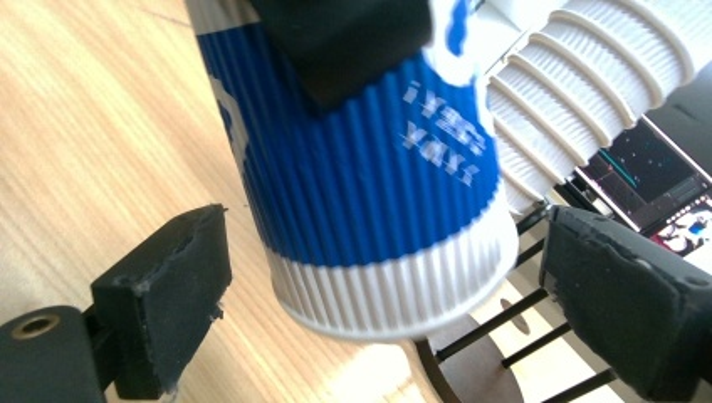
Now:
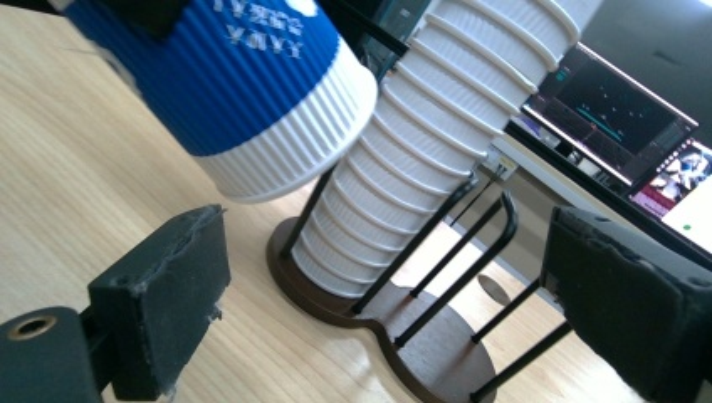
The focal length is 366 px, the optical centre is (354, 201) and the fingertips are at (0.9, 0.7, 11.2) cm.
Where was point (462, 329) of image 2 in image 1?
[494, 354]
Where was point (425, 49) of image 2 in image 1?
[533, 69]
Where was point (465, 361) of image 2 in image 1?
[497, 384]
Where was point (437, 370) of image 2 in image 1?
[472, 387]
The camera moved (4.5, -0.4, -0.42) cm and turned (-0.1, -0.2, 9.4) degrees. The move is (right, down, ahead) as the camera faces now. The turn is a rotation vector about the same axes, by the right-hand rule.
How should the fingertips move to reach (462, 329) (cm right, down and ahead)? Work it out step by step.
Same point in image 1: (494, 354)
Lens distortion: small
Without the rotation = (494, 354) rotated by (0.1, 0.2, -9.4) degrees = (518, 328)
Shift in x = 518 - 462 = 56 px
Pixels from centre = 518 - 354 = 164 px
Depth = (focal length × move right - pixels from centre × move ahead) / shift = (366 × 4.5 - 164 × (-0.42)) / 56 = (1647 - (-68.88)) / 56 = 1715.88 / 56 = 30.6 cm
Right of the camera ≈ 9.1 cm
Down from the camera ≈ 10.9 cm
From the fingertips = (right, down, depth) - fingertips = (9.1, 10.9, 30.6) - (0.9, 0.7, 11.2) = (8.2, 10.2, 19.4) cm
Is that point where the fingertips would close? no
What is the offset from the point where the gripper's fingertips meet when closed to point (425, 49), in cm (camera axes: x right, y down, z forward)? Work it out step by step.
Same point in image 1: (533, 69)
Lens distortion: small
Without the rotation = (533, 69) rotated by (0.1, 0.2, -9.4) degrees = (511, 40)
Shift in x = 511 - 425 = 86 px
Pixels from centre = 511 - 354 = 157 px
Depth = (focal length × move right - pixels from centre × move ahead) / shift = (366 × 4.5 - 157 × (-0.42)) / 86 = (1647 - (-65.94)) / 86 = 1712.94 / 86 = 19.9 cm
Right of the camera = (x - centre x) × depth / focal length = (425 - 354) × 19.9 / 366 = 3.9 cm
Down from the camera = (y - centre y) × depth / focal length = (49 - 201) × 19.9 / 366 = -8.3 cm
From the fingertips = (right, down, depth) - fingertips = (3.9, -8.3, 19.9) - (0.9, 0.7, 11.2) = (3.0, -9.0, 8.7) cm
Is that point where the fingertips would close? no
